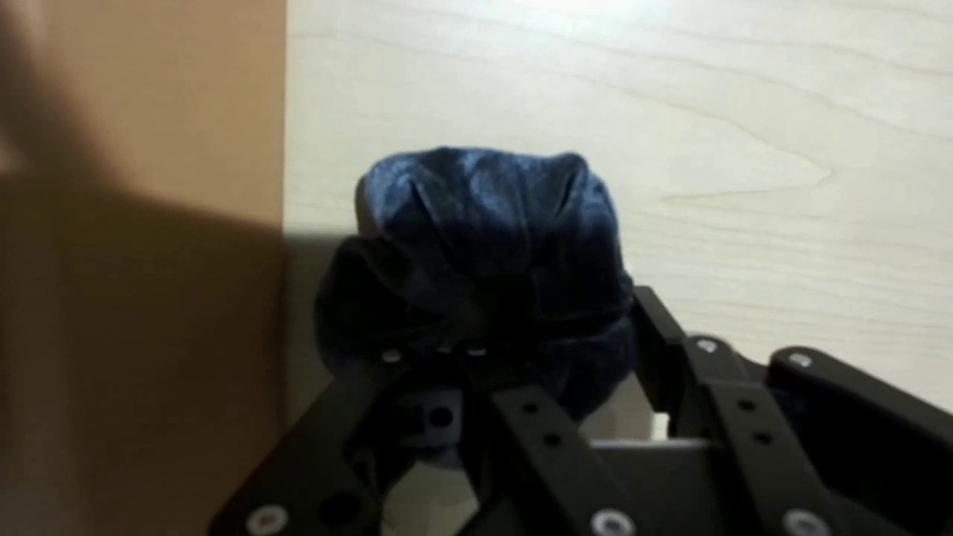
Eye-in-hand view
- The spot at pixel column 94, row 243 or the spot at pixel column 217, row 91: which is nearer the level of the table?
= spot at pixel column 217, row 91
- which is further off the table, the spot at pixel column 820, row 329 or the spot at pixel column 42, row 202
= spot at pixel column 42, row 202
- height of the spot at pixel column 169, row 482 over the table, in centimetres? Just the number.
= 4.4
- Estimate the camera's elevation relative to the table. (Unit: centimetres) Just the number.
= 15.4
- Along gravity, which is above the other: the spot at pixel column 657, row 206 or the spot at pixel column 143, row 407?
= spot at pixel column 143, row 407
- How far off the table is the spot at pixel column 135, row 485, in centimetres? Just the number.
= 5.2
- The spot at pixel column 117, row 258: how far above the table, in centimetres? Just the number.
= 5.1
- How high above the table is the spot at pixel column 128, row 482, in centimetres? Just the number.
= 5.3
